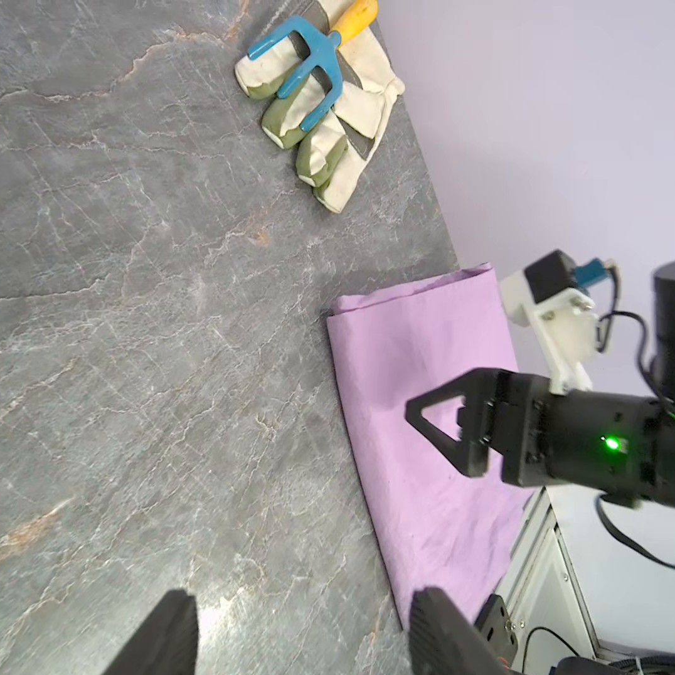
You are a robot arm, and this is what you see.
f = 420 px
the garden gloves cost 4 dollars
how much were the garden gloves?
they cost 4 dollars.

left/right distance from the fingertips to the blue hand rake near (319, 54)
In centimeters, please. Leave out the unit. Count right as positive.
+2.2

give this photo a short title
robot arm over folded purple cloth

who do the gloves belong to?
can't tell from the photo

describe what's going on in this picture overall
a black robot arm with a gripper reaches in from the right over a folded piece of purple fabric on a grey, marble-look surface. near the top there's a small garden fork lying on a pair of work gloves. two dark gripper fingers poke in along the bottom edge, and there's a pale wall on the right.

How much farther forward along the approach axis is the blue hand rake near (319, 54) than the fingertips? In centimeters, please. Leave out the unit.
40.8

